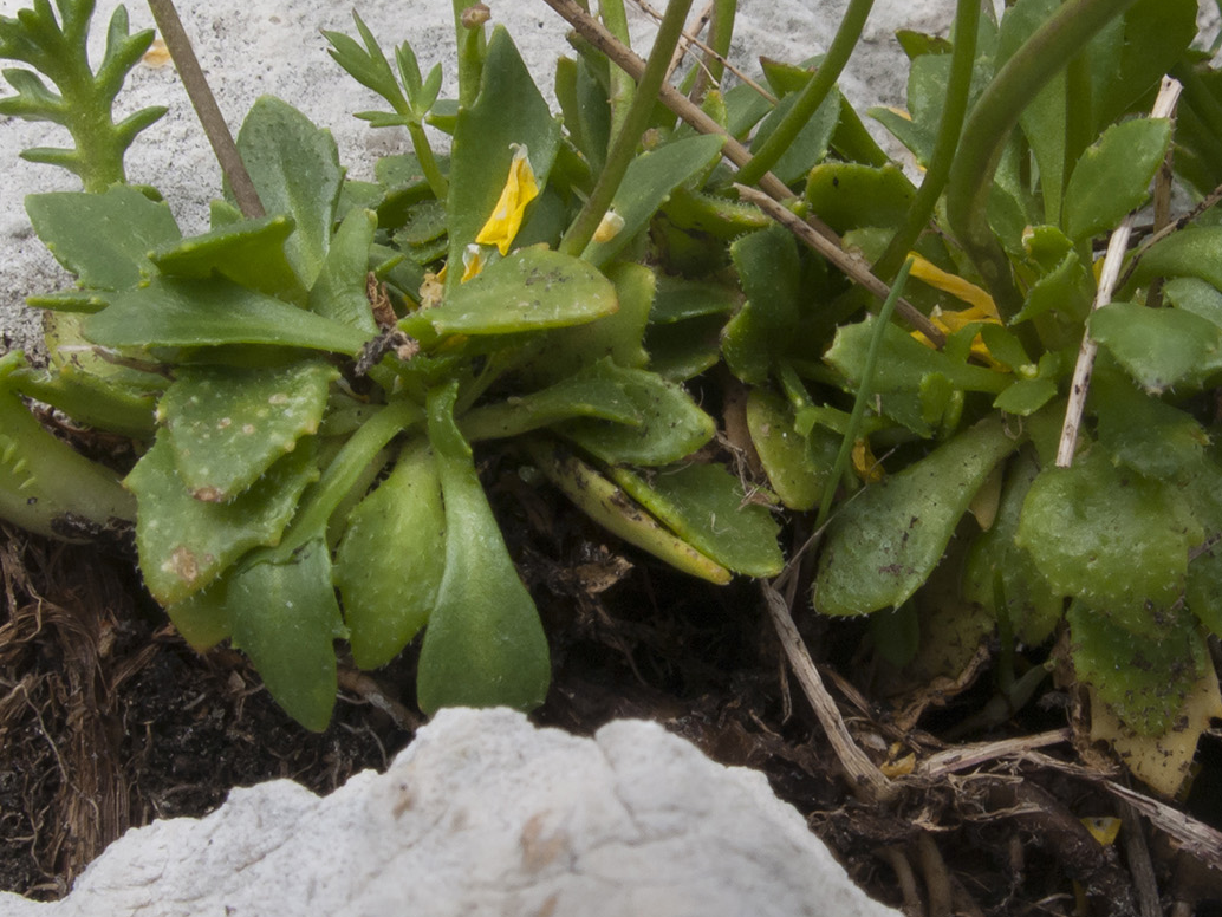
Depth of the pale dried stalk at pixel 1104,297 from the viewer in millimetres?
Answer:
approx. 93mm
Before I go further, how long is the pale dried stalk at pixel 1104,297 in millimetres?
Answer:
approx. 24mm
